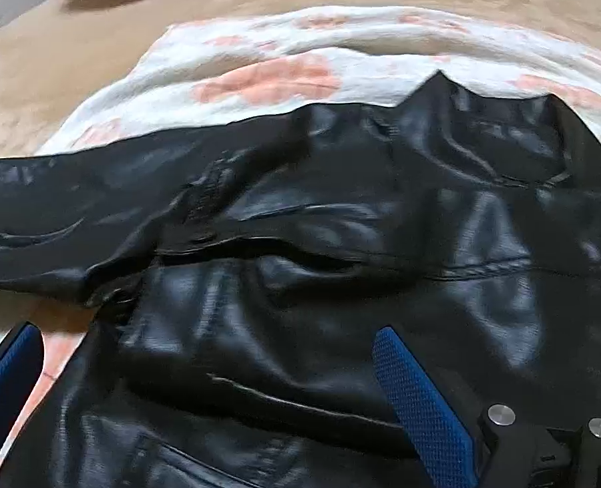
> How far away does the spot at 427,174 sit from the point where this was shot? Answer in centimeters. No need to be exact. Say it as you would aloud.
twenty-six centimetres
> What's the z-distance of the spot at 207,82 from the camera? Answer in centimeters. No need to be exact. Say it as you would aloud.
forty centimetres
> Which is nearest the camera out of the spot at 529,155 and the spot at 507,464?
the spot at 507,464
